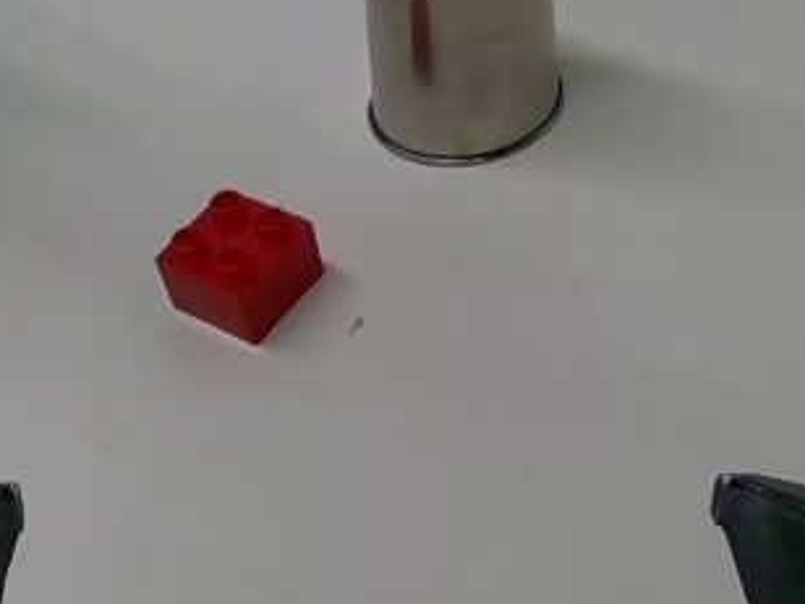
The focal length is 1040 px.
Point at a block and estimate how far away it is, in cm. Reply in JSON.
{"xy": [241, 268], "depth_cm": 26.4}
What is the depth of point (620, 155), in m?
0.289
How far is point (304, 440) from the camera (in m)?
0.251
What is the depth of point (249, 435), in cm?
25.5
